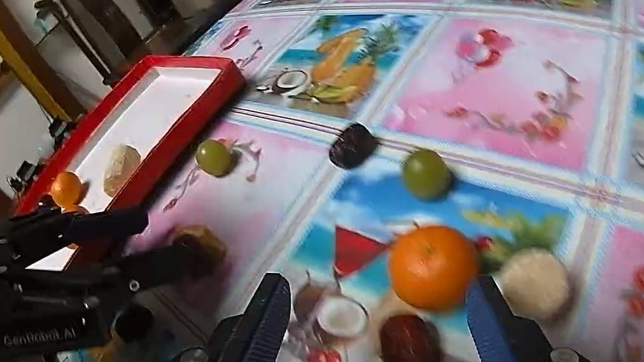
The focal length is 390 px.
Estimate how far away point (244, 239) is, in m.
0.220
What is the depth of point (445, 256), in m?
0.147
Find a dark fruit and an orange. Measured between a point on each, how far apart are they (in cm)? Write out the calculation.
Dark fruit: pixel (410, 342), depth: about 14.2 cm
Orange: pixel (431, 264), depth: about 14.7 cm
Difference across the image: about 3.1 cm
Depth difference = 14.7 - 14.2 = 0.5 cm
Straight-line distance = sqrt(difference across the image^2 + depth difference^2) = sqrt(3.1^2 + 0.5^2) = 3.1 cm
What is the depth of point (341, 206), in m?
0.215
